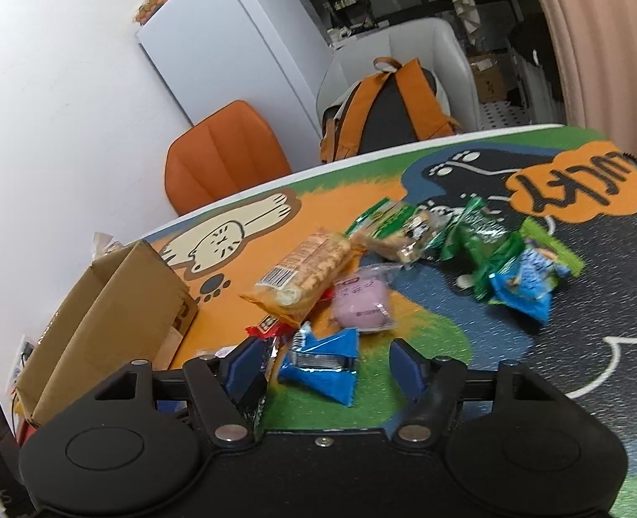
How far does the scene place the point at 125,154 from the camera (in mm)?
921

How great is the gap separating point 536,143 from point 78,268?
3.643ft

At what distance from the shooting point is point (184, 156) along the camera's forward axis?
1059 mm

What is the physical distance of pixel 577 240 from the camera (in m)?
0.160

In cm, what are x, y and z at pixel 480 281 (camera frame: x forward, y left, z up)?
(16.8, -9.6, -1.3)

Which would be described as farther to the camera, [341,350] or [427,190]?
[427,190]

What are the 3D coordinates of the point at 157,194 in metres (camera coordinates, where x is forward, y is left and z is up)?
(1.035, 0.596, 0.243)

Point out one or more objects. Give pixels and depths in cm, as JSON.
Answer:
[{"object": "blue packet", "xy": [327, 364], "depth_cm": 16.6}]

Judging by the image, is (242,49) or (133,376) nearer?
(133,376)

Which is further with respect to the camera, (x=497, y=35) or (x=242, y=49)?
(x=497, y=35)

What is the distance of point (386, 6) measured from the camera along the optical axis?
7.031 feet

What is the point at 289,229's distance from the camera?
1.168 ft

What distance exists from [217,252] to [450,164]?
31.0 cm

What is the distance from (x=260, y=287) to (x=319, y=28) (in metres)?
1.462

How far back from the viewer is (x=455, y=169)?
11.44 inches

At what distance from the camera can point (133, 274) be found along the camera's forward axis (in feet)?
0.807

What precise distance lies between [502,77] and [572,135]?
8.098 feet

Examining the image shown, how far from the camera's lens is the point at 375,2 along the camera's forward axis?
2.142 m
